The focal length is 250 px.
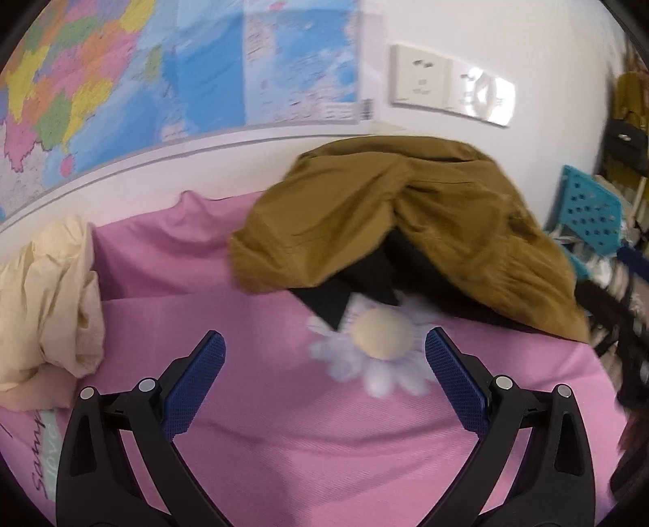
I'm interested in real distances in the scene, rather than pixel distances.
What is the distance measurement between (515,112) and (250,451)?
1.925 feet

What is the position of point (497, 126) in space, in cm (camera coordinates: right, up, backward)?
(29.0, 23.8, -30.0)

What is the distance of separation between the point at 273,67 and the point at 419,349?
323 mm

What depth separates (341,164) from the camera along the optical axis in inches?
9.40

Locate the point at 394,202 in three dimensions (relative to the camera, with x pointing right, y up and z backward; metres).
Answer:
(0.071, 0.068, -0.251)

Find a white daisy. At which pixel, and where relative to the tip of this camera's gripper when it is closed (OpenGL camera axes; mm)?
(377,345), offset (47, -37, -89)

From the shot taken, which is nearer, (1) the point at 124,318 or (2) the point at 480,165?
(1) the point at 124,318

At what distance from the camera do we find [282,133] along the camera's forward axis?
255mm

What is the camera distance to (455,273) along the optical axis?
0.715 feet

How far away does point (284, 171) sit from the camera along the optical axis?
0.287 meters

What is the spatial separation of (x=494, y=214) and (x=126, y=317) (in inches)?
16.66

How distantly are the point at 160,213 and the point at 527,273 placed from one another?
440 millimetres

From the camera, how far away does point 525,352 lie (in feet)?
0.645

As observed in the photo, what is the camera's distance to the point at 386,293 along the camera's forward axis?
24.3cm

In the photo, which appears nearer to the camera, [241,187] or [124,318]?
[124,318]

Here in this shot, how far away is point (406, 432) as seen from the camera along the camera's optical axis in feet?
0.511

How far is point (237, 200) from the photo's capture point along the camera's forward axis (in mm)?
284
